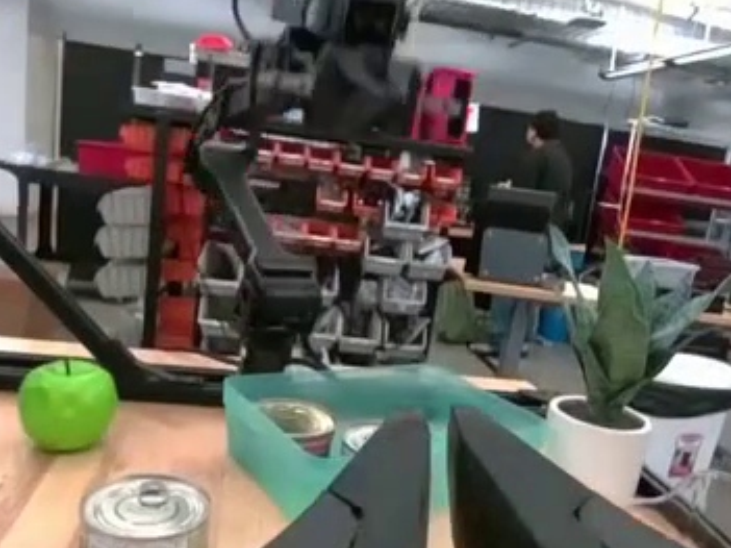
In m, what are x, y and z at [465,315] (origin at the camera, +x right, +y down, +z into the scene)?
(0.536, 0.227, 3.614)

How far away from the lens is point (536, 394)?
0.84 metres

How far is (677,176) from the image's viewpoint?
158.85 inches

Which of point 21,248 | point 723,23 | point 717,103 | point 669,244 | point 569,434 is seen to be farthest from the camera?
point 717,103

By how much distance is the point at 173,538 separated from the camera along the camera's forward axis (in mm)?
415

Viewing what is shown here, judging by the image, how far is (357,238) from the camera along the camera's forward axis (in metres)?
2.34

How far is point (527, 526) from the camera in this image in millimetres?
65

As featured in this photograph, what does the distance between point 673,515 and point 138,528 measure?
1.493 ft

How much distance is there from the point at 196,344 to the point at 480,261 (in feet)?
3.43

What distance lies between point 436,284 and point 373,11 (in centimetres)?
190.3

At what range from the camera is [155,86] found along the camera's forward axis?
255.8 cm

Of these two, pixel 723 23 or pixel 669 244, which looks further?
pixel 723 23

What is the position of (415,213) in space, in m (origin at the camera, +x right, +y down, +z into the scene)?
(0.170, -0.203, 2.316)

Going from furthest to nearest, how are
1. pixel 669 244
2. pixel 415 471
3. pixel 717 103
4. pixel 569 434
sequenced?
pixel 717 103 > pixel 669 244 > pixel 569 434 > pixel 415 471

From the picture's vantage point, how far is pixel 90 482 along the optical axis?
528 mm

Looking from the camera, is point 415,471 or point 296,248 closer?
point 415,471

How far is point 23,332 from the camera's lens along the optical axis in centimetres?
309.7

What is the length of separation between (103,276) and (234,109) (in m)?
2.16

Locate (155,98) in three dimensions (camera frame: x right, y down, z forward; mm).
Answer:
(-770, -637, 2511)

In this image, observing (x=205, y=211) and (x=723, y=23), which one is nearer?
(x=205, y=211)

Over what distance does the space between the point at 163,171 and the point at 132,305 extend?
0.62m

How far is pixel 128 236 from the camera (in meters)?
2.68

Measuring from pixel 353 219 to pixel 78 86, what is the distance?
2325 millimetres
